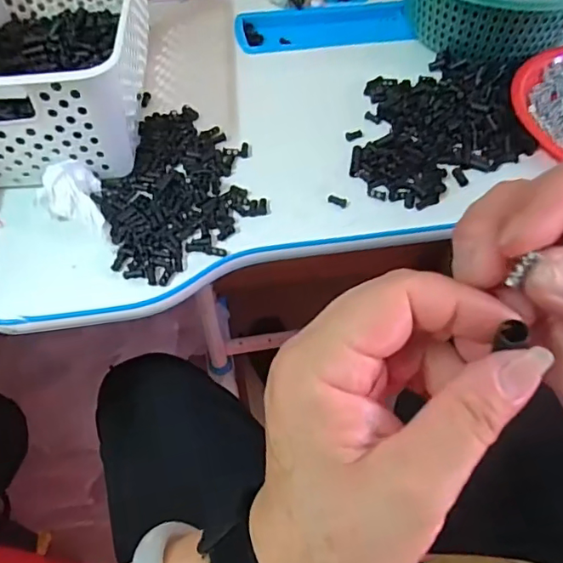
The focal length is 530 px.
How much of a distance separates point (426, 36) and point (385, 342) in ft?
1.817

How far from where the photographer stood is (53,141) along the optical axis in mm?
442

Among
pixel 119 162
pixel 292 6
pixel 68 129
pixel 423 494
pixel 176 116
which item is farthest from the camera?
pixel 292 6

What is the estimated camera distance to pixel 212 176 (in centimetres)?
48.7

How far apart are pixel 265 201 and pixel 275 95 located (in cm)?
16.3

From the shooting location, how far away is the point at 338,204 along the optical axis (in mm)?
464

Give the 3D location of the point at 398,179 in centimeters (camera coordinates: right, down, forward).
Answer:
(10.6, -9.2, 48.1)

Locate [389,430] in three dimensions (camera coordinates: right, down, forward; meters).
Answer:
(0.033, 0.046, 0.157)

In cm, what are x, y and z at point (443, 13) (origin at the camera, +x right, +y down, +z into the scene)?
(17.0, -28.1, 56.6)

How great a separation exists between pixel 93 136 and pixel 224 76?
0.208 meters

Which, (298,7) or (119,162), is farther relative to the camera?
(298,7)

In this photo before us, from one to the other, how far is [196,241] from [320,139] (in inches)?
6.80

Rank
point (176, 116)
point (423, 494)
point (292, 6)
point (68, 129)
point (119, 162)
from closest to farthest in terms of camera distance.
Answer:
point (423, 494), point (68, 129), point (119, 162), point (176, 116), point (292, 6)

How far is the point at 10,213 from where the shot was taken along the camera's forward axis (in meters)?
0.465

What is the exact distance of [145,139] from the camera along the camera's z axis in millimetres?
522

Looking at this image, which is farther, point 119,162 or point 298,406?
point 119,162

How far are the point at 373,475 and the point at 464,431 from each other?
2.9 cm

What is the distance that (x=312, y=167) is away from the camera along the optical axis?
1.628 ft

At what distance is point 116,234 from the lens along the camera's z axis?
44.3 centimetres

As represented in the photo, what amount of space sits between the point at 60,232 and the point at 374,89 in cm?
34.8

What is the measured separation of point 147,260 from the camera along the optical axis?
0.426 metres

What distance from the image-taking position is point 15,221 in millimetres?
457

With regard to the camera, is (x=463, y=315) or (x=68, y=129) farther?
(x=68, y=129)
